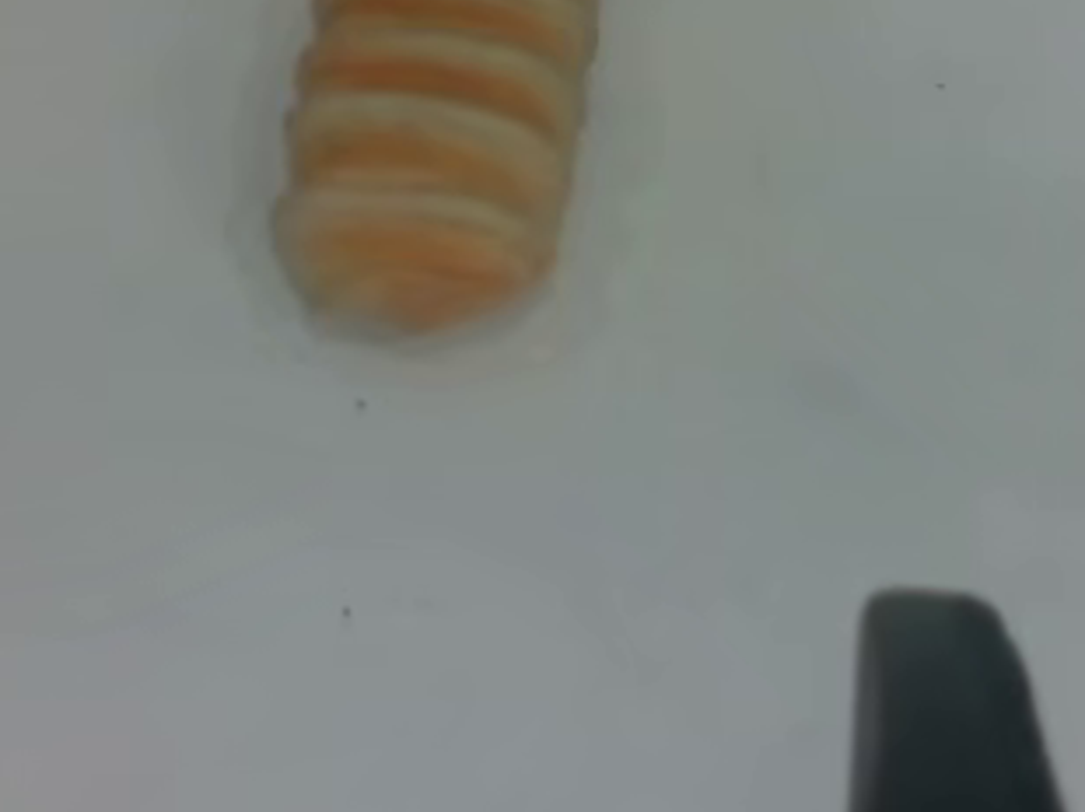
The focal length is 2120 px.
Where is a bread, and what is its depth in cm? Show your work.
Position in the image: (442, 71)
Edge pixels: (315, 14), (584, 61)
Span in the image = √((584 - 315)² + (61 - 14)²) = 273 px
Actual span ≈ 6.0 cm
Depth = focal length × actual span / span in the image = 2120 × 6.0 / 273 = 46.6 cm
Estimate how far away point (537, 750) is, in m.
0.438
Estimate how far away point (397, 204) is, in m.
0.443
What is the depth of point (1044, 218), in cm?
50.6
